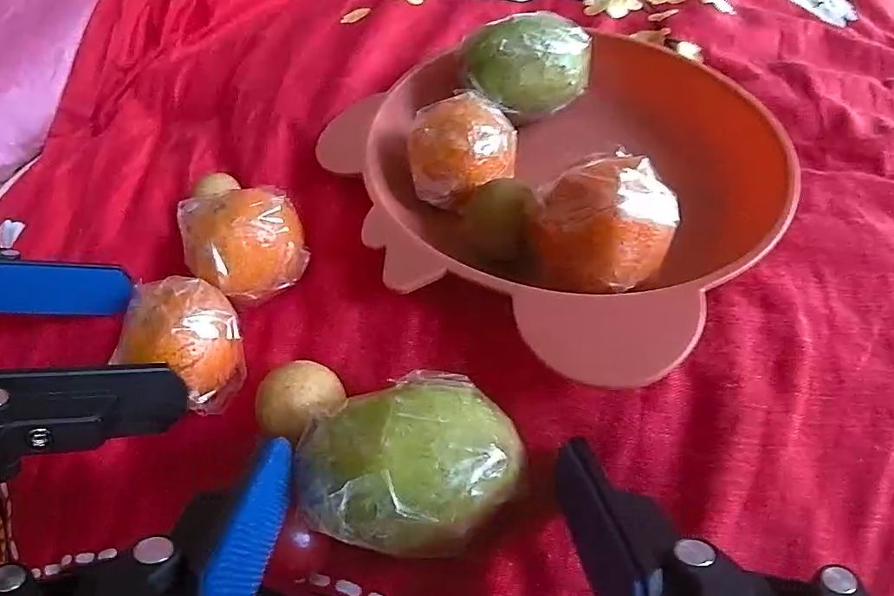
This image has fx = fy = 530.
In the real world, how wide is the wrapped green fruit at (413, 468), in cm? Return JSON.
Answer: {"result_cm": 4.9}
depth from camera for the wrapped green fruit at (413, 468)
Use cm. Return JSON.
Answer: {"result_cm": 10.5}
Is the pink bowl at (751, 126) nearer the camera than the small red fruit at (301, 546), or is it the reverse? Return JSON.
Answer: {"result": "small red fruit"}
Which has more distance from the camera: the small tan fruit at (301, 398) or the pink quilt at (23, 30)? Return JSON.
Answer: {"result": "pink quilt"}
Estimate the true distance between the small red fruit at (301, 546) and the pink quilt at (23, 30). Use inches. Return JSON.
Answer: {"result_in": 15.7}
